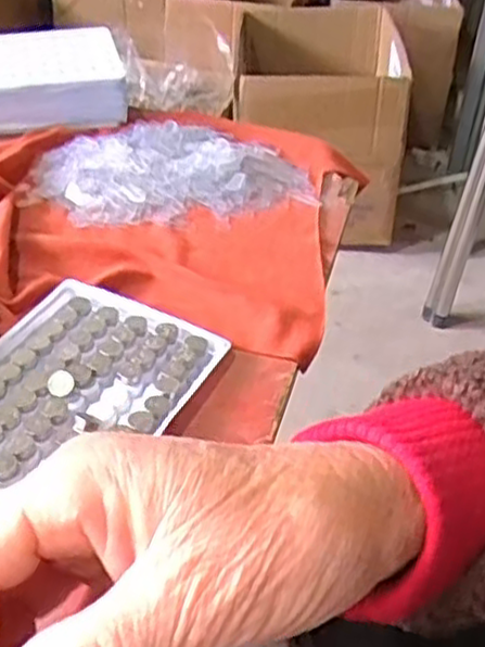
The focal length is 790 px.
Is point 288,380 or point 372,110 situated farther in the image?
point 372,110

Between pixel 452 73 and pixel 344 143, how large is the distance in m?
0.46

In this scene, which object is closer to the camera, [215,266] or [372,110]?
[215,266]

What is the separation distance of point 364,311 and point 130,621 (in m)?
1.11

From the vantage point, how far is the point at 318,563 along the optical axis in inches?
7.57

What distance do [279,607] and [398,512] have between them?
4.2 cm

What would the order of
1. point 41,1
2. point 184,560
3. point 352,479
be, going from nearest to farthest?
point 184,560, point 352,479, point 41,1

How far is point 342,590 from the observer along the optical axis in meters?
0.20

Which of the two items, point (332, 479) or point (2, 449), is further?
point (2, 449)

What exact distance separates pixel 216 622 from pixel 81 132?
0.45m

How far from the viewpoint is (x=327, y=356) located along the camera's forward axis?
1174 millimetres

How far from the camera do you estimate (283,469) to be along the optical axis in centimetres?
20.3

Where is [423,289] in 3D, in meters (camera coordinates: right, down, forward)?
(0.300, -0.056, 1.320)

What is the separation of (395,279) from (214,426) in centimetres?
104.6

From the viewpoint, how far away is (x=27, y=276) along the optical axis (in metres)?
0.42

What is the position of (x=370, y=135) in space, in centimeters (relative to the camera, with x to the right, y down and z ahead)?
(21.0, -30.9, 130.8)

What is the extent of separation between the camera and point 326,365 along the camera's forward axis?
1163 mm

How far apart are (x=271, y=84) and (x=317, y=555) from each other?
3.676 feet

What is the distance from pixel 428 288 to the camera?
132.4 cm

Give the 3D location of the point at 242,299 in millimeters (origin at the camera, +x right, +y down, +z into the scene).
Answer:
(0, -13, 412)

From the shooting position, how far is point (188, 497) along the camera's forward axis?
193 mm

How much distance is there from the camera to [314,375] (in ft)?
3.79

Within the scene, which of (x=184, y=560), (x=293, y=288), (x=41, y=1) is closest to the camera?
(x=184, y=560)
